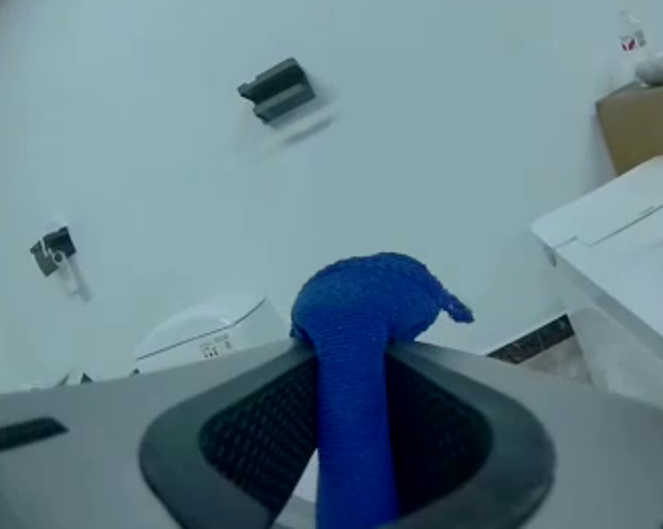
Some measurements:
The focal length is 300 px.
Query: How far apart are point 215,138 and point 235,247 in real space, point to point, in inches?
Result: 13.3 in
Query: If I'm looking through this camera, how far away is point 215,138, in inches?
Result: 32.8 in
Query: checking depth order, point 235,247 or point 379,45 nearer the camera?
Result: Point 379,45
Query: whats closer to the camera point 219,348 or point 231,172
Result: Point 219,348
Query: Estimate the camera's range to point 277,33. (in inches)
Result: 27.5 in
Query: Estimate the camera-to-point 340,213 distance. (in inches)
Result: 33.2 in
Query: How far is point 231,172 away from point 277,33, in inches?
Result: 17.0 in
